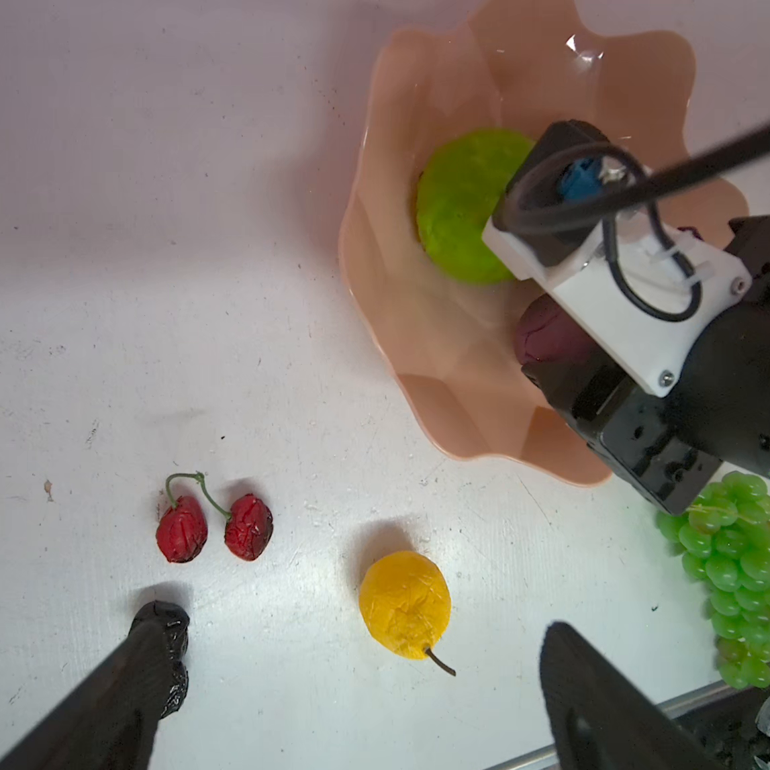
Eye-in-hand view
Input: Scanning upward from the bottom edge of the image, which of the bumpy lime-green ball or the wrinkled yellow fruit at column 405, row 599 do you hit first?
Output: The wrinkled yellow fruit
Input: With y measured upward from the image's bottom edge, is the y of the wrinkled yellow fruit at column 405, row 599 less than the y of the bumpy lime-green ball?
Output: Yes
